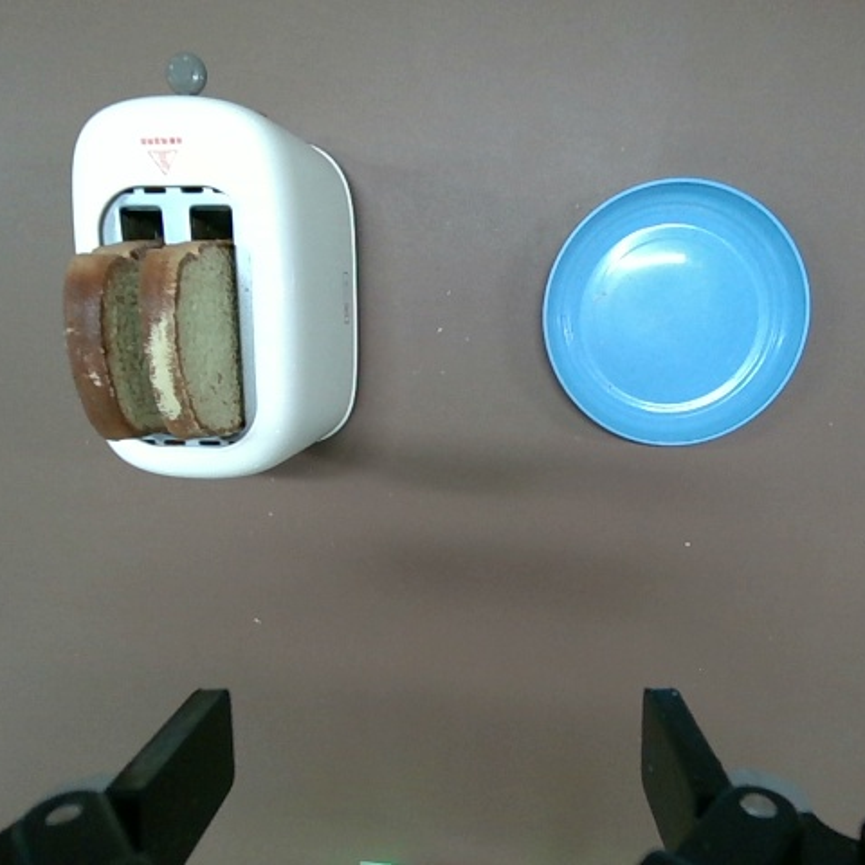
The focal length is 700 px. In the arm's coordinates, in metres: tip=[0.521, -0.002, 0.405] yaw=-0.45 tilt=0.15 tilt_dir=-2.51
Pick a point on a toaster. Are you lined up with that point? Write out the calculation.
Toaster: pixel (285, 307)
Where the gripper would land: (507, 403)
Gap right in the picture ≈ -0.123 m
Gap up in the picture ≈ 0.085 m
Picture right, in the arm's axes = (cos(yaw), sin(yaw)) = (cos(-0.45), sin(-0.45)) = (0.900, -0.435)
Picture up, in the arm's axes = (-sin(yaw), cos(yaw)) = (0.435, 0.900)
Move = gap right · picture right + gap up · picture up = -0.123 · (0.900, -0.435) + 0.085 · (0.435, 0.900) = (-0.074, 0.130) m
Target = tip + move = (0.521, -0.002) + (-0.074, 0.130) = (0.447, 0.128) m
Distance to move = √((-0.074)² + 0.130²) = 0.150 m
Lined up (within 0.02 m)? 0.150 ≥ 0.02, so no
